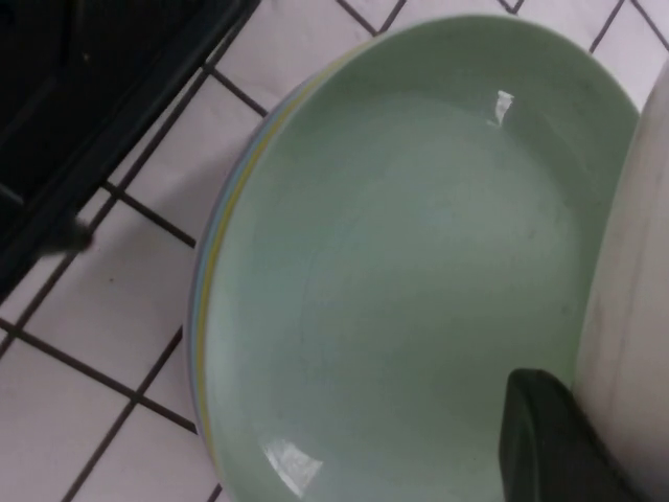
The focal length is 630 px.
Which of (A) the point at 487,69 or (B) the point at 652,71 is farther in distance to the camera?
(B) the point at 652,71

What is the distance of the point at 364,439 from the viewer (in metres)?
0.204

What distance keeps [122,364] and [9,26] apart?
10.2 cm

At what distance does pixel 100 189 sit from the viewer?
191mm

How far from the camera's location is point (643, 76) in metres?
0.296

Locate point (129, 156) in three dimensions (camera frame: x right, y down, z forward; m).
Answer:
(-0.063, -0.030, 0.194)

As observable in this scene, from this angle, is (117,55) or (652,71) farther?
(652,71)

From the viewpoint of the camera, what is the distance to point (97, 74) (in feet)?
0.619

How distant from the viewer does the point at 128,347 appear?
7.75 inches

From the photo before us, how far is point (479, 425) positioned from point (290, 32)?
148 millimetres

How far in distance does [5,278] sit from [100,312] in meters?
0.028

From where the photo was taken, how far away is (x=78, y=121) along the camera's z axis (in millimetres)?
186

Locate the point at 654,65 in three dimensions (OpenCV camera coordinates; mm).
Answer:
(148, -89, 299)

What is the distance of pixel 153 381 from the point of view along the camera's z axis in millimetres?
201

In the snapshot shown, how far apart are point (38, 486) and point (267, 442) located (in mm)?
67

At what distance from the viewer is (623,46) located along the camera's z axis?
290mm

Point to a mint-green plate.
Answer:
(418, 272)
